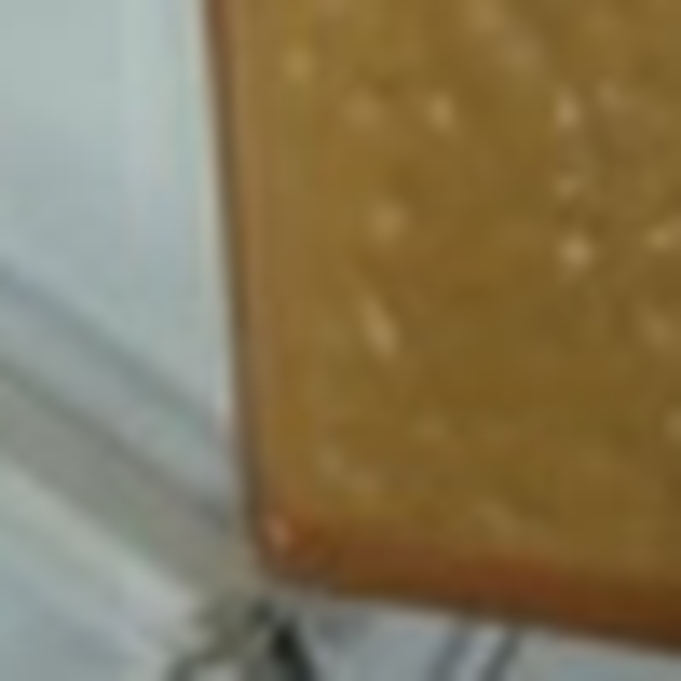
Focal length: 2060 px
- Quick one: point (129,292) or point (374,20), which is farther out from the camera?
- Farther: point (129,292)
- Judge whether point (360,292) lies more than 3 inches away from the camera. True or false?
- true
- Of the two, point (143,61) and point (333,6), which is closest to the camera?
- Point (333,6) is the nearer one.
